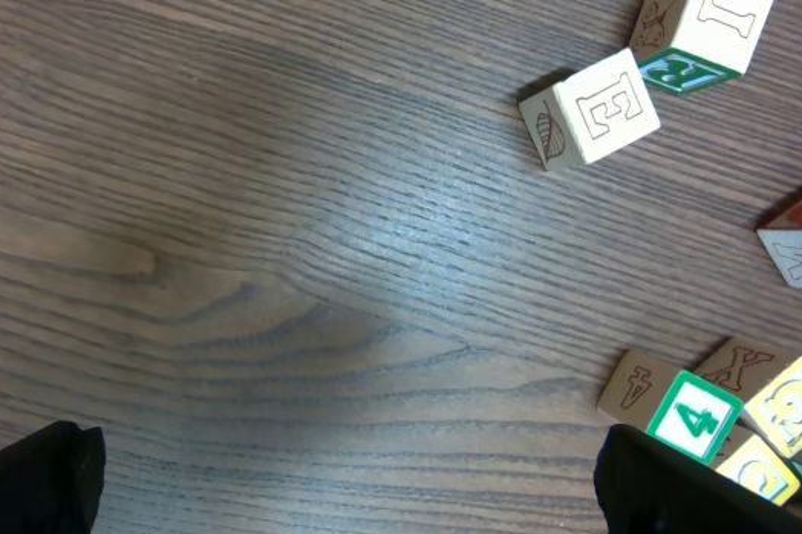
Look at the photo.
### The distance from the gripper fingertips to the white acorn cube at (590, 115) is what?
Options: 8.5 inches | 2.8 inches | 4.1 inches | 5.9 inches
5.9 inches

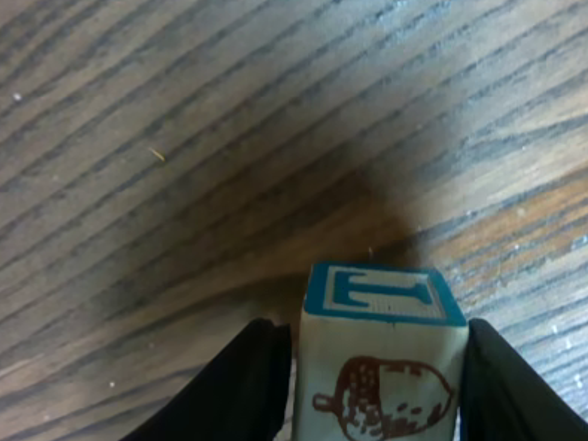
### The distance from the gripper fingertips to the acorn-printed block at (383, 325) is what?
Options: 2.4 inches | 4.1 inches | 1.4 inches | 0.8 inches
0.8 inches

